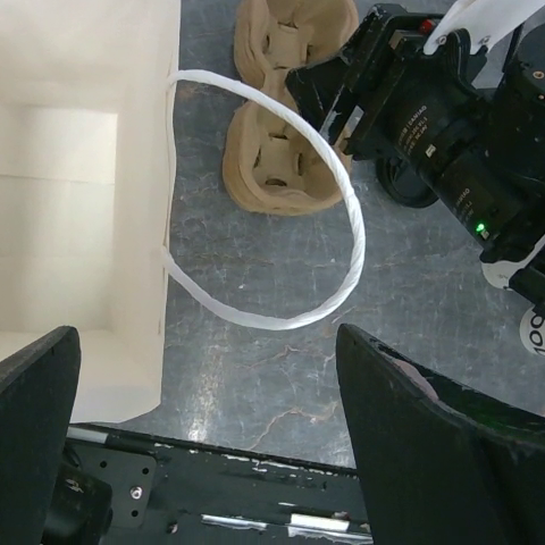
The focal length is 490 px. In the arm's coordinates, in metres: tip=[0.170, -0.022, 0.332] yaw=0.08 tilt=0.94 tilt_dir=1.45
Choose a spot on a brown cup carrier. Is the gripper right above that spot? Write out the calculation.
Brown cup carrier: pixel (293, 33)
Going straight down, the gripper lands at: (166, 321)
Offset right in the picture ≈ 0.162 m
Offset up in the picture ≈ 0.262 m
Picture right, in the arm's axes = (cos(yaw), sin(yaw)) = (cos(0.08), sin(0.08)) = (0.997, 0.080)
Picture up, in the arm's axes = (-sin(yaw), cos(yaw)) = (-0.080, 0.997)
Move = offset right · picture right + offset up · picture up = 0.162 · (0.997, 0.080) + 0.262 · (-0.080, 0.997) = (0.141, 0.274) m
Target = tip + move = (0.170, -0.022) + (0.141, 0.274) = (0.311, 0.252) m
Length of the move = √(0.141² + 0.274²) = 0.308 m
Lined up (within 0.02 m)? 0.308 ≥ 0.02, so no
